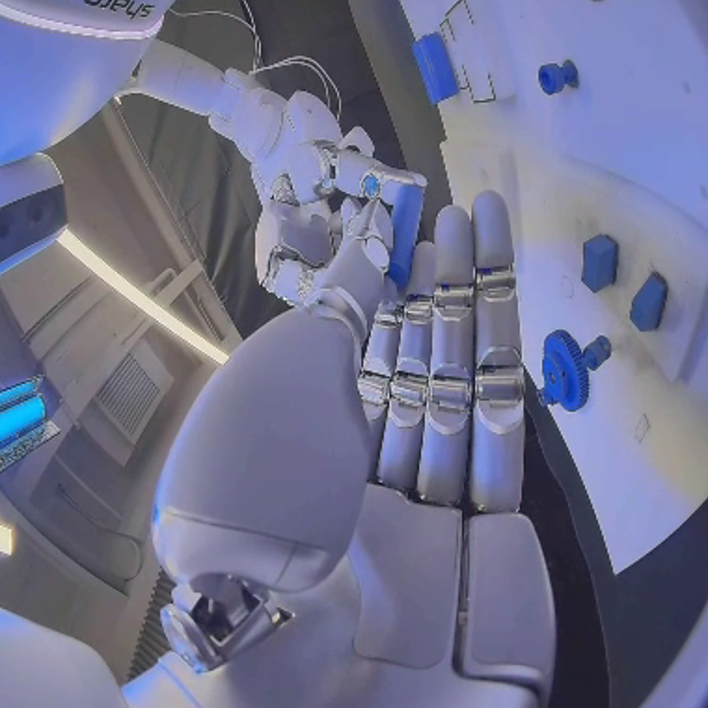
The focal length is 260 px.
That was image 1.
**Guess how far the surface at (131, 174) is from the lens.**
roughly 4.5 ft

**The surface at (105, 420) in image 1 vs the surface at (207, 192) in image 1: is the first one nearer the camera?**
no

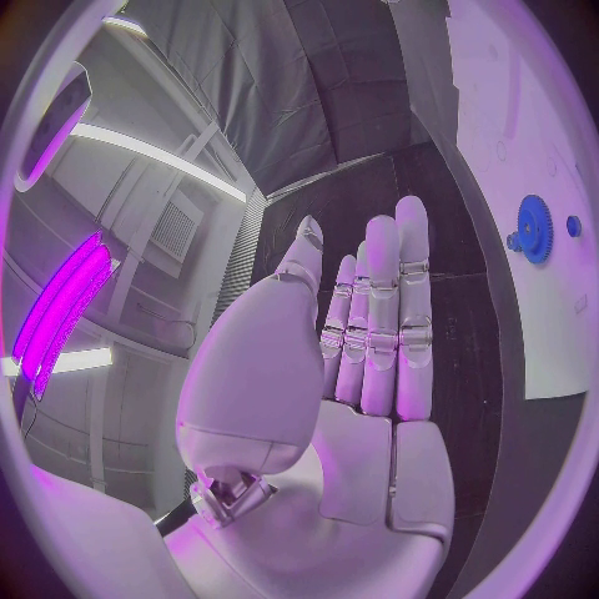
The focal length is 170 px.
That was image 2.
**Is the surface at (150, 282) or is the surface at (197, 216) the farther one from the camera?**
the surface at (197, 216)

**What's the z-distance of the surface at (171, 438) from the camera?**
roughly 4.2 ft

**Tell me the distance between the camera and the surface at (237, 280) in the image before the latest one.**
roughly 4.0 ft

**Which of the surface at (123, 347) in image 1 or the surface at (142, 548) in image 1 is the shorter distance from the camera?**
the surface at (142, 548) in image 1

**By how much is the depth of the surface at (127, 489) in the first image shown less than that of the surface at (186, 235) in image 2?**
1.6 ft

